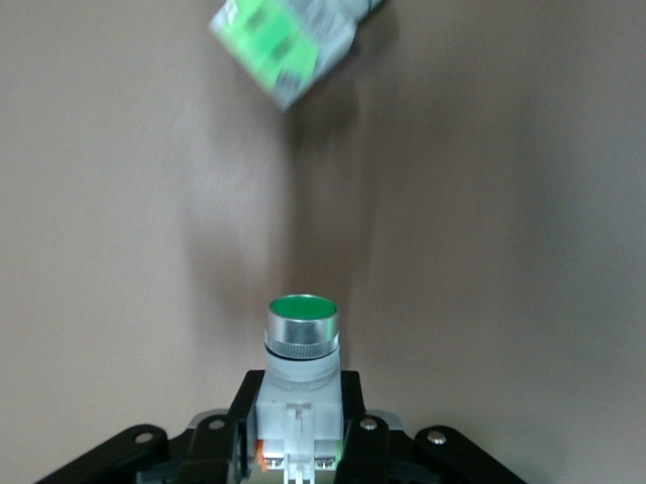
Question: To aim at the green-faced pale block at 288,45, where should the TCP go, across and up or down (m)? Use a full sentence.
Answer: For the TCP to aim directly at the green-faced pale block at 288,45, the required in-plane correction is 0.002 m left and 0.131 m up.

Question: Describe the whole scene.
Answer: Two black gripper fingers reach in from the bottom and grip a white part with a metal ring and a round green cap. Behind it is a plain, greyish-beige surface with soft shadows and reflections. At the top, a pale object with a bright green patch is partly cut off and out of focus.

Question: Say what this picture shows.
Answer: A black gripper holds a white push-button part with a silver ring and a green top, while a blurry white and green object shows at the top edge.

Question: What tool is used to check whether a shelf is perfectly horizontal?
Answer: A spirit level

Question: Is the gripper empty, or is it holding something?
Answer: The gripper is holding something between its two black fingers.

